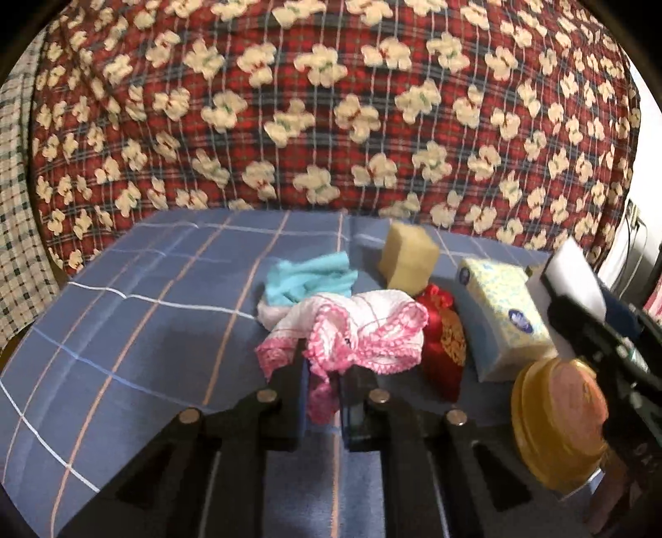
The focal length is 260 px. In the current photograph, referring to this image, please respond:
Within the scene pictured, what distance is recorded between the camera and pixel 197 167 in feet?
1.240

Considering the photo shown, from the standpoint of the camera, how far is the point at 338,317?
0.115 meters

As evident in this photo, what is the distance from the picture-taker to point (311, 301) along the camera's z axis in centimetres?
12.6

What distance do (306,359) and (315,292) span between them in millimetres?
94

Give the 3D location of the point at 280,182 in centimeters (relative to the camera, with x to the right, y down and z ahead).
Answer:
(-7.2, -16.7, 39.5)

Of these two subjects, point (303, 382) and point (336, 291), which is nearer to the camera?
point (303, 382)

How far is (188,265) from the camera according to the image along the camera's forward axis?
270 millimetres

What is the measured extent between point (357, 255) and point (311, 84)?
0.262 m

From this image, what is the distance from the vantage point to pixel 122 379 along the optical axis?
13.8 cm

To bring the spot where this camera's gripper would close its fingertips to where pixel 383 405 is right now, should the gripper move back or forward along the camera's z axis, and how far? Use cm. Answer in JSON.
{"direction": "back", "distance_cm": 5.9}

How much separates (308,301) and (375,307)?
0.122 ft

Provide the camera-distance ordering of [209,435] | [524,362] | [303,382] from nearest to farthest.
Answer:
1. [209,435]
2. [303,382]
3. [524,362]

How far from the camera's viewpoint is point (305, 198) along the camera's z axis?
41.3 centimetres

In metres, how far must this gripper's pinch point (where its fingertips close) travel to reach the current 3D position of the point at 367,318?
0.028

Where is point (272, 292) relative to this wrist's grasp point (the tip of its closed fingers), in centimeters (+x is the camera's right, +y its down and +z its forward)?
(-3.7, -2.8, 5.2)

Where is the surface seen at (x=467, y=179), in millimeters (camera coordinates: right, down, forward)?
(260, -187, 376)

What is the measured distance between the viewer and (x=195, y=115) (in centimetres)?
30.4

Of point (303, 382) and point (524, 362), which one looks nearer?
point (303, 382)

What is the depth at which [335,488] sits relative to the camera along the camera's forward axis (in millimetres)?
108

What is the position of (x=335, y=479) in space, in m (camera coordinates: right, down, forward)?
(0.007, 0.112, 0.113)

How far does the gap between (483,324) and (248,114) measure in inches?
16.04

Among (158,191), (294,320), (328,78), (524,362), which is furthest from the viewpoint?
(158,191)

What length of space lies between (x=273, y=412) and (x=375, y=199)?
40.0 cm

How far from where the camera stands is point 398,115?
1.022ft

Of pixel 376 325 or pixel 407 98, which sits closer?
pixel 376 325

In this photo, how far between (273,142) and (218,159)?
0.334 feet

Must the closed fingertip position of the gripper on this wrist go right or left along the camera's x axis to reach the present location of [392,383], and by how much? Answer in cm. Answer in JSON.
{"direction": "right", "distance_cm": 5.1}
